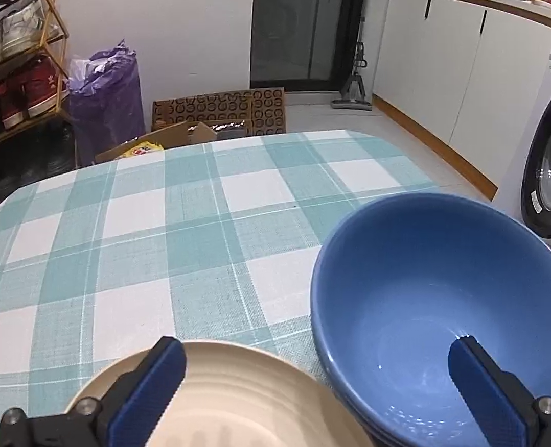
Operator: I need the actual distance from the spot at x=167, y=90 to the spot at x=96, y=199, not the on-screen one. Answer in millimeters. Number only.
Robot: 815
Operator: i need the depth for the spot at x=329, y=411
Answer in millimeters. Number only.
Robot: 155
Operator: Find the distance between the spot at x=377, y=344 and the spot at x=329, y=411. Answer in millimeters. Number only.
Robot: 55
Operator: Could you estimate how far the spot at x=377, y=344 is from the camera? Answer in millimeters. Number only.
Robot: 185
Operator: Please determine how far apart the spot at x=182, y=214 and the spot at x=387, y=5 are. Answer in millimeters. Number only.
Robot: 1951
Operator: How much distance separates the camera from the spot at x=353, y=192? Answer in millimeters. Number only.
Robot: 382
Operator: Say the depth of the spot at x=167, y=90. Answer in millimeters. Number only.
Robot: 1028
